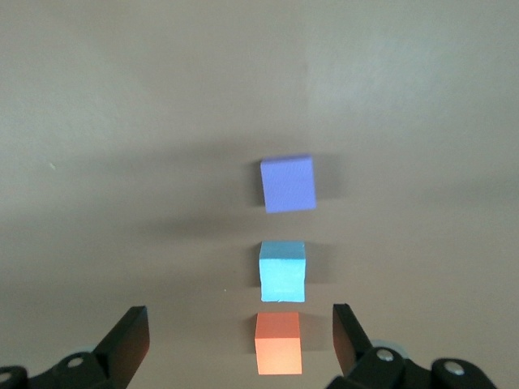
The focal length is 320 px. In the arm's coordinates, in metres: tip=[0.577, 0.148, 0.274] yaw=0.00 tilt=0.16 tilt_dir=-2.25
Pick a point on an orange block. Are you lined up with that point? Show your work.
Orange block: at (278, 356)
Spot straight below the gripper: (269, 203)
Offset right in the image ≈ 0.012 m
Offset up in the image ≈ -0.223 m
Image right, in the arm's axes = (cos(yaw), sin(yaw)) = (cos(0.00), sin(0.00)) = (1.000, 0.000)
Image up, in the arm's axes = (-sin(yaw), cos(yaw)) = (0.000, 1.000)
Move = offset right × image right + offset up × image up = 0.012 × (1.000, 0.000) + (-0.223) × (0.000, 1.000) = (0.012, -0.223) m
Target = tip + move = (0.577, 0.148) + (0.012, -0.223) = (0.589, -0.075) m
Length of the move = √(0.012² + (-0.223)²) = 0.223 m
Lined up (within 0.02 m)? 0.223 ≥ 0.02, so no
